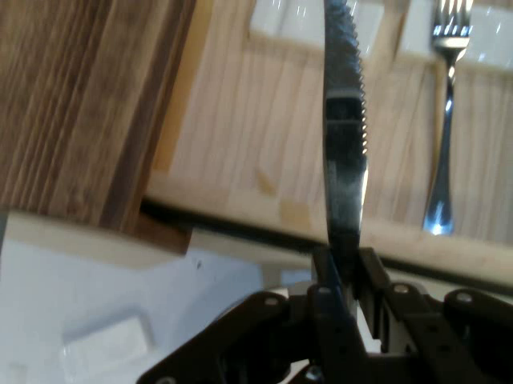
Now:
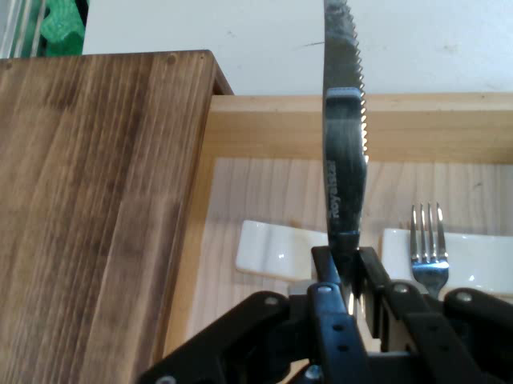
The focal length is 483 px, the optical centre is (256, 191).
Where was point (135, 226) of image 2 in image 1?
out of view
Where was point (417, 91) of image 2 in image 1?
out of view
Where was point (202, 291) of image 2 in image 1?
[210, 54]
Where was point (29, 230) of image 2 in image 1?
out of view
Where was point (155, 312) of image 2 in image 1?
[176, 16]
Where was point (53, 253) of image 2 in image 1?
out of view
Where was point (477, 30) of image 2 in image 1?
out of view
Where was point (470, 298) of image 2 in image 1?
on the gripper
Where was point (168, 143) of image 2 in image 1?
out of view
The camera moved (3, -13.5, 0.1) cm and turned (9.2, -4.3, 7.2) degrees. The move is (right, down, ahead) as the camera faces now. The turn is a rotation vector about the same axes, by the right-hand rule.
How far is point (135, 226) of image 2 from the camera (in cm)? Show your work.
Same point in image 1: out of view, so can't triangulate
Estimated depth ≈ 35.1 cm
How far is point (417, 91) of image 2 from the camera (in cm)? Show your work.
Same point in image 1: out of view, so can't triangulate
Estimated depth ≈ 47.4 cm
